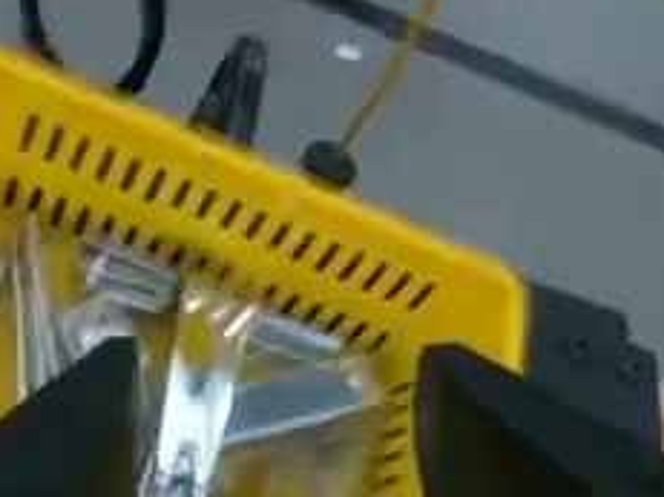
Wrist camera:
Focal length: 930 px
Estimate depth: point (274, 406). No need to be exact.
25 centimetres
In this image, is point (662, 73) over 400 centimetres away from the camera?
No
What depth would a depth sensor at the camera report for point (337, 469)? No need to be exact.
25 centimetres
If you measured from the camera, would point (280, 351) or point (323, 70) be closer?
Point (280, 351)
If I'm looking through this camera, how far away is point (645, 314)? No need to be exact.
150 centimetres
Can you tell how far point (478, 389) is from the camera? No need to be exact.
9 centimetres
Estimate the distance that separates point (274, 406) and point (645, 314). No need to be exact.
134 centimetres
